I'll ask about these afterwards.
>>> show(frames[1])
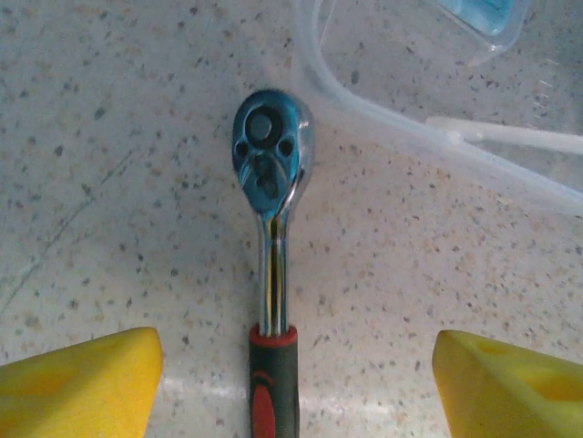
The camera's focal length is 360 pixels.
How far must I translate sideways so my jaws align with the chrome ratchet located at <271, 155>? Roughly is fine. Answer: 1 cm left.
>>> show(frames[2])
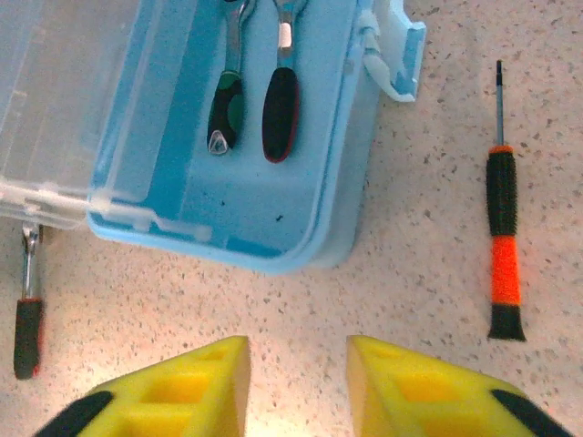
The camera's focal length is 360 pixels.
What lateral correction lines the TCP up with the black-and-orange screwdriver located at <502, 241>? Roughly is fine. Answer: 10 cm right.
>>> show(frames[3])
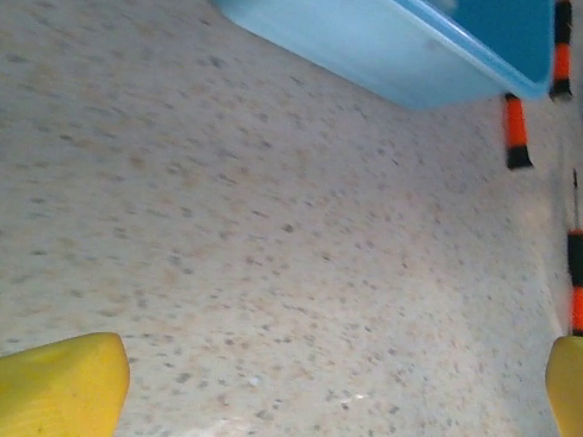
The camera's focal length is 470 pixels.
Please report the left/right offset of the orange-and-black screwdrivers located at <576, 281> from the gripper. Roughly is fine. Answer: 19 cm right.
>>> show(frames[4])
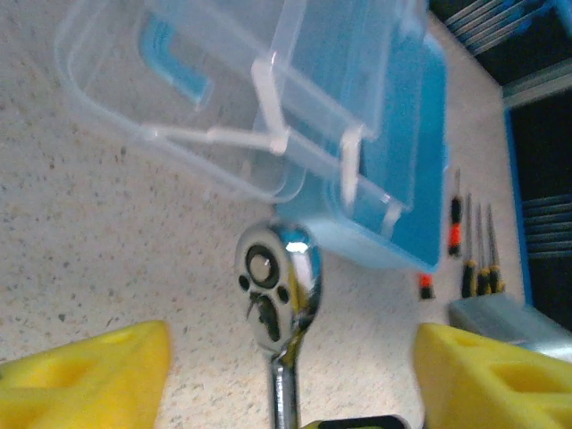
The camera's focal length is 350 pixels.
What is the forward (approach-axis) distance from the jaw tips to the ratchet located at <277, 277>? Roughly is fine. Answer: 1 cm.
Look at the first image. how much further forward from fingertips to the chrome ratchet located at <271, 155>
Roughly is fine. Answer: 4 cm.
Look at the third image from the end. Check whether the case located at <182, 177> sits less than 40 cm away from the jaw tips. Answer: Yes.
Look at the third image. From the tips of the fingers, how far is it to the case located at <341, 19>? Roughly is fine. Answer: 12 cm.
